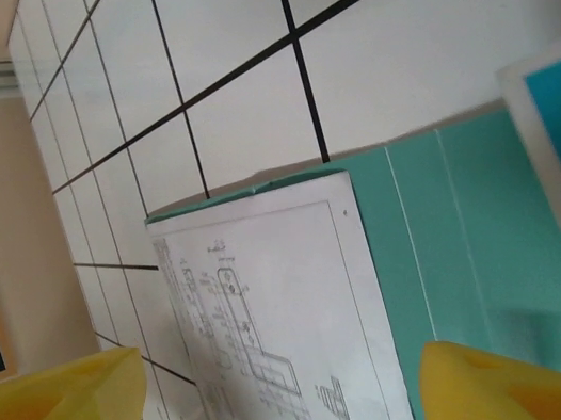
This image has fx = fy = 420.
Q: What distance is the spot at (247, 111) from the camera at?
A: 20.0 cm.
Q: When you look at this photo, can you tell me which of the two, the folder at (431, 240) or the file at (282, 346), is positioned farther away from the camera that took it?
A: The file.
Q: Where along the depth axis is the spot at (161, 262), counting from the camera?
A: 32.2 cm.
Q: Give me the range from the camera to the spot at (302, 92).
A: 17.1 cm.
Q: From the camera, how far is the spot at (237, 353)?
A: 26.7 cm.
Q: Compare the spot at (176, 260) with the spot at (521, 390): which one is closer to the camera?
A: The spot at (521, 390).
